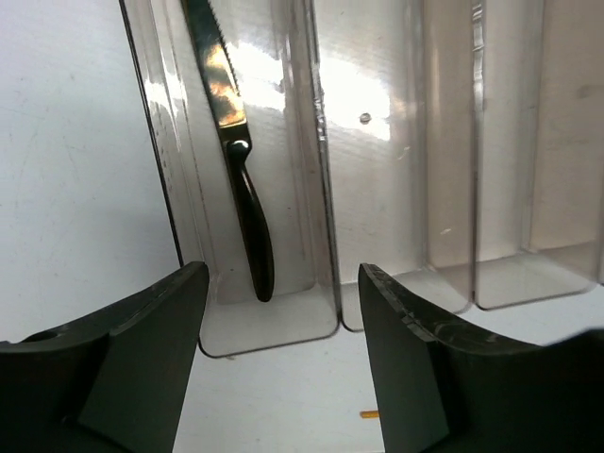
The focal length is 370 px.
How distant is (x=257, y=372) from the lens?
10.90 inches

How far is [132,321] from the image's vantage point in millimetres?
87

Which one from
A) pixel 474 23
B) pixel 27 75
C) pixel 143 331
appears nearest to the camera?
pixel 143 331

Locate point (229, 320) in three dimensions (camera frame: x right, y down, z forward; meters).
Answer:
(-0.042, 0.058, 0.240)

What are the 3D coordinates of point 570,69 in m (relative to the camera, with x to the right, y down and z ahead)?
(0.182, -0.106, 0.243)

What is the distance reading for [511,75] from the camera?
9.41 inches

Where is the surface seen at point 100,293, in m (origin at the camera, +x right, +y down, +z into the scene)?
(-0.129, 0.042, 0.245)

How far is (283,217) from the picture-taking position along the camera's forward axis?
0.245 meters

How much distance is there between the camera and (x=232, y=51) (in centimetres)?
21.3

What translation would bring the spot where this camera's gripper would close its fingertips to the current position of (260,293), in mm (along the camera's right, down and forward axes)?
(-19, 27, 106)

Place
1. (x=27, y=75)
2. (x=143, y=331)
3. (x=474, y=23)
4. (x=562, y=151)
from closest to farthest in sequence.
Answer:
(x=143, y=331) < (x=27, y=75) < (x=474, y=23) < (x=562, y=151)

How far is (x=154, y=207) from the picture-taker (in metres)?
0.234

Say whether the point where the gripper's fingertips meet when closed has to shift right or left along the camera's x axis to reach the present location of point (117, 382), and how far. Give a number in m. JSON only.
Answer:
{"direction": "left", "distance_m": 0.033}

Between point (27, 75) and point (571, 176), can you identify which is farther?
point (571, 176)

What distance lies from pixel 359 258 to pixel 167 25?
0.186 meters

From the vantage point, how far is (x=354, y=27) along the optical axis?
0.716 feet

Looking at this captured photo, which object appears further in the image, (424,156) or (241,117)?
(424,156)

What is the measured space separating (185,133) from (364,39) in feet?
0.399

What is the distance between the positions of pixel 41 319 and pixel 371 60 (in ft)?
0.887

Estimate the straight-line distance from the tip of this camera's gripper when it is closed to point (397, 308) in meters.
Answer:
0.063

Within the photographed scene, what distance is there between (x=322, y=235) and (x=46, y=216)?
0.571 feet

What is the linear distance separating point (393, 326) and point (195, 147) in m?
0.172

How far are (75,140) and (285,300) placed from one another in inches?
6.54

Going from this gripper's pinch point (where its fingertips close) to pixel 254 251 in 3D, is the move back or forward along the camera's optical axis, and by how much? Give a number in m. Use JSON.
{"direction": "forward", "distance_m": 0.095}

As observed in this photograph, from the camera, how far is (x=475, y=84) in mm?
238

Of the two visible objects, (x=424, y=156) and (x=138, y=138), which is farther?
(x=424, y=156)

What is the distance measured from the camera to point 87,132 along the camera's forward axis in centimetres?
21.6
